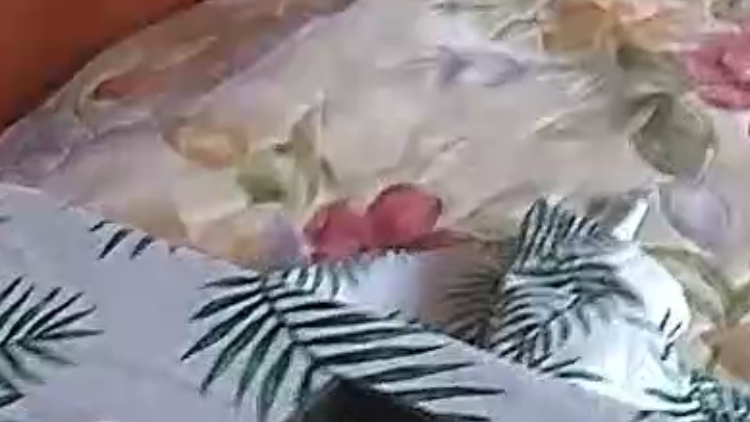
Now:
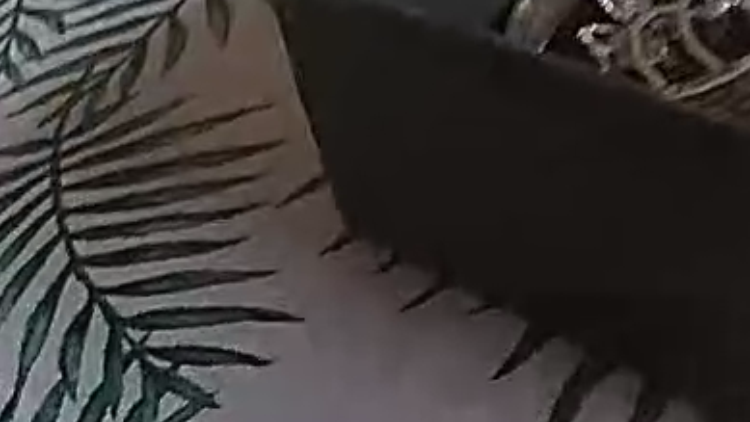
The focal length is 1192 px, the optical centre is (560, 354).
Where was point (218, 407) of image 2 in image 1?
out of view
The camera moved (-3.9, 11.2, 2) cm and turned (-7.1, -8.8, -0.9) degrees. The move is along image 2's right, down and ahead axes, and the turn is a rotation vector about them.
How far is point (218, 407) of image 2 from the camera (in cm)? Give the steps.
In image 1: out of view, so can't triangulate
Depth ≈ 19.2 cm
